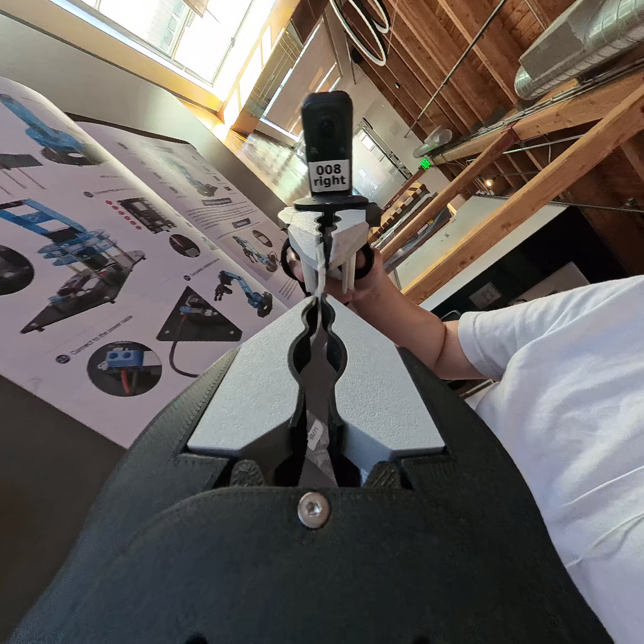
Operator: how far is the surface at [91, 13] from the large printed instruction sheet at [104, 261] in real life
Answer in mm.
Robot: around 4835mm
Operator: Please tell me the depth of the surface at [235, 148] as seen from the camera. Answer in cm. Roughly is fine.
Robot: around 479cm
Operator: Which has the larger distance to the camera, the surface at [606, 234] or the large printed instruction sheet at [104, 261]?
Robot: the surface at [606, 234]
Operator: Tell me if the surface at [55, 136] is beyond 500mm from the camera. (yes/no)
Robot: no
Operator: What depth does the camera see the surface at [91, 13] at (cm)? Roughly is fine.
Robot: around 289cm
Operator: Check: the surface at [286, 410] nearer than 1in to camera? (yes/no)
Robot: no
